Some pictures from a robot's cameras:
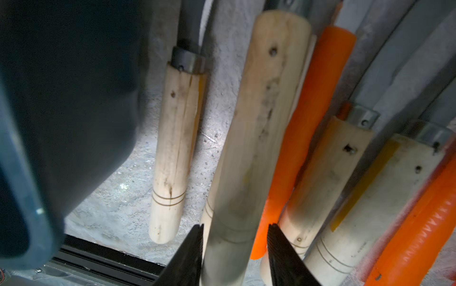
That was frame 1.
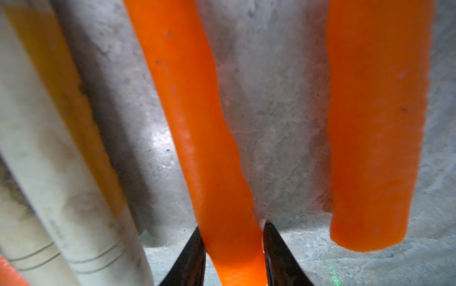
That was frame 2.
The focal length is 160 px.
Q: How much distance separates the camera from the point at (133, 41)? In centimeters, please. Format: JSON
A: {"estimate_cm": 5.0}
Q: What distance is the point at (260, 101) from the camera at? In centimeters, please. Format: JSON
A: {"estimate_cm": 5.8}
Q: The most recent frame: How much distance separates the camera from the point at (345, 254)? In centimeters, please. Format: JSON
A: {"estimate_cm": 10.5}
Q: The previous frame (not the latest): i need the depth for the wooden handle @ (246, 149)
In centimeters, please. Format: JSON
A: {"estimate_cm": 6.1}
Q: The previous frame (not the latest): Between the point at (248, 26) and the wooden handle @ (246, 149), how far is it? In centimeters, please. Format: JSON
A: {"estimate_cm": 6.0}
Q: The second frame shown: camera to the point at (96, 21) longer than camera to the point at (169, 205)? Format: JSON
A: {"estimate": false}
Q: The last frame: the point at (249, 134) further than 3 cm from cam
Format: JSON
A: {"estimate": true}
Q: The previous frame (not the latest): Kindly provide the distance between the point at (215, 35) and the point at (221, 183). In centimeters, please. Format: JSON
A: {"estimate_cm": 7.0}
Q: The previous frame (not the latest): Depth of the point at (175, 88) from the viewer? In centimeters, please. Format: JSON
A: {"estimate_cm": 7.8}
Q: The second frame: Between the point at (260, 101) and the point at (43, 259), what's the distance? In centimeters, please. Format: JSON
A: {"estimate_cm": 10.5}
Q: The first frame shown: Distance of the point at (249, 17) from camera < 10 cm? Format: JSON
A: {"estimate": true}
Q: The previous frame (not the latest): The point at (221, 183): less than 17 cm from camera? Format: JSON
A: {"estimate": true}
